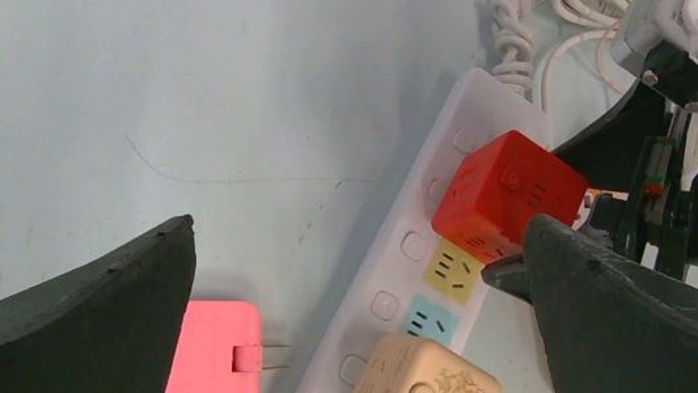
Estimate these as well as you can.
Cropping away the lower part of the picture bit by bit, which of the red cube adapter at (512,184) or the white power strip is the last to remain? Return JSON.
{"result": "the red cube adapter"}
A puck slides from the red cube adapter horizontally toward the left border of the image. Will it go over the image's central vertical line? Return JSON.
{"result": "yes"}
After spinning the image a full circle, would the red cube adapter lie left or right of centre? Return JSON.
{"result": "right"}
